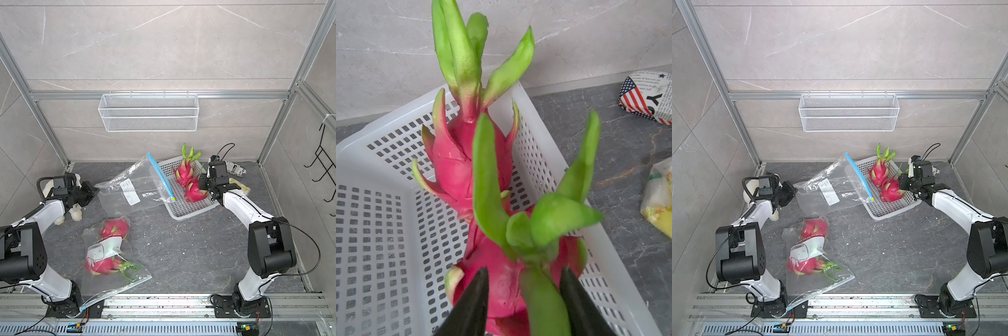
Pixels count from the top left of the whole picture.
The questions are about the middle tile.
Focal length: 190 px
(1) Find the depth of the surface at [407, 114]. Tell me briefly.
Solution: Around 0.255 m.
(2) I'd like the distance from the camera to the surface at [421, 270]. Tell me briefly.
Solution: The surface at [421, 270] sits about 0.276 m away.
(3) Estimate depth: the surface at [368, 101]. Tell me briefly.
Solution: The depth is 0.444 m.
(4) How far away does the surface at [467, 218] sit from the point where this was shot? Tell me briefly.
Solution: Approximately 0.213 m.
(5) how far is the surface at [603, 240] from the surface at [463, 238] in real life
Tell me briefly.
Solution: About 0.191 m.
(6) Which sits in front relative to the camera, the surface at [603, 240] or the surface at [462, 178]? Tell me briefly.
Solution: It's the surface at [603, 240].
(7) Distance, the surface at [368, 101] to the surface at [467, 218]? Tell me briefly.
Solution: I get 0.386 m.
(8) i need the depth for the surface at [463, 238]
Tell me briefly.
Solution: Close to 0.270 m.
